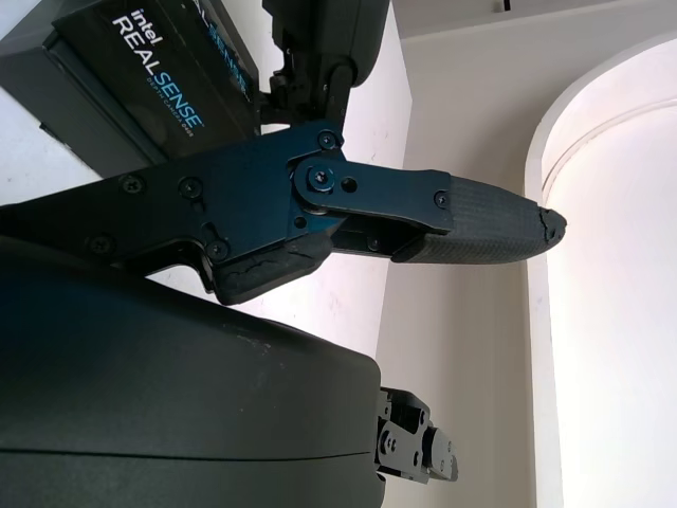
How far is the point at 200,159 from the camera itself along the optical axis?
0.082 m

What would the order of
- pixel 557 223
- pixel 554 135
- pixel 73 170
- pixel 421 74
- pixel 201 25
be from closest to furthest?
1. pixel 557 223
2. pixel 201 25
3. pixel 73 170
4. pixel 554 135
5. pixel 421 74

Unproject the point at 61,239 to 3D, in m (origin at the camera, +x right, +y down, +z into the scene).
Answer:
(-0.048, -0.003, 0.070)

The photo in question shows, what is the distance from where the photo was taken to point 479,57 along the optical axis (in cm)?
92.0

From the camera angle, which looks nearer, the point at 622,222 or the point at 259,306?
the point at 259,306

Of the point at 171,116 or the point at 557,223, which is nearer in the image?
the point at 557,223

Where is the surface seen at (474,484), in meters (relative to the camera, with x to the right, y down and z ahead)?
(0.182, 0.329, 0.593)

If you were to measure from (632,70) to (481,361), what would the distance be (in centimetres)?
55.7

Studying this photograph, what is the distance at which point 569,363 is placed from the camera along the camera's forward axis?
61.1cm

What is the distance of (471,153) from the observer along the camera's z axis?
2.692 feet

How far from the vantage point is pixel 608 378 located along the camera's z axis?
0.587 m

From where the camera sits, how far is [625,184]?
0.702 m

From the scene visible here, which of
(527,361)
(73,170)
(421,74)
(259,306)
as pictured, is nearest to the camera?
(73,170)

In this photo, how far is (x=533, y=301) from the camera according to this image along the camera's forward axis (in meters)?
0.579

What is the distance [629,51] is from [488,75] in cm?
26.6

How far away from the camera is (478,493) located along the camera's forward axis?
1.924 feet

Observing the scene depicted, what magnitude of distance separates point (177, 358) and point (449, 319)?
685mm

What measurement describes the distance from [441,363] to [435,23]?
81.5cm

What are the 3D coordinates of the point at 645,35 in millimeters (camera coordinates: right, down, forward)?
(580, -427, 802)

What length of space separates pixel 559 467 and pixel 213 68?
0.550 metres

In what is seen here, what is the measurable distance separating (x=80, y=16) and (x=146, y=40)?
2.2cm

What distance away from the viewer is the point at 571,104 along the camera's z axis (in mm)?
691

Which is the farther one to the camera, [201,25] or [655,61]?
[655,61]
